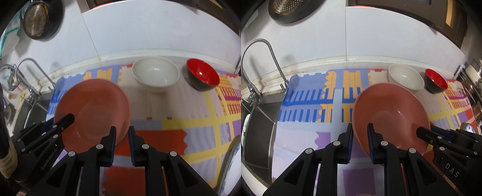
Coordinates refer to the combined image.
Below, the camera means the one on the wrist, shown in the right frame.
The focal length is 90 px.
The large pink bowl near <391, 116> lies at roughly 6.4 inches from the camera.
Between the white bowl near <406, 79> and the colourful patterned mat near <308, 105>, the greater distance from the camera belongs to the white bowl.
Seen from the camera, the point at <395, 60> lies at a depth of 12.9 inches.
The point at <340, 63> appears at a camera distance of 12.2 inches.
